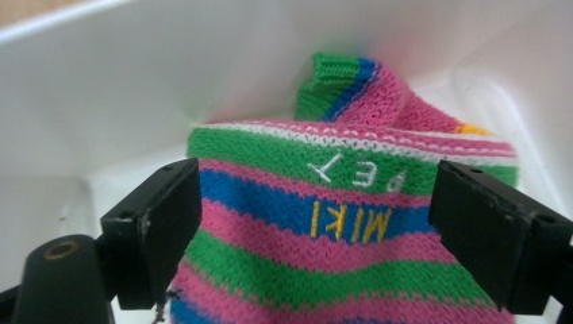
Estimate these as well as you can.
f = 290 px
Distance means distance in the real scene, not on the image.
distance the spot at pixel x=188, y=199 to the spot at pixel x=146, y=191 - 15 mm
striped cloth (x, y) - x=318, y=223
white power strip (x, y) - no white power strip visible
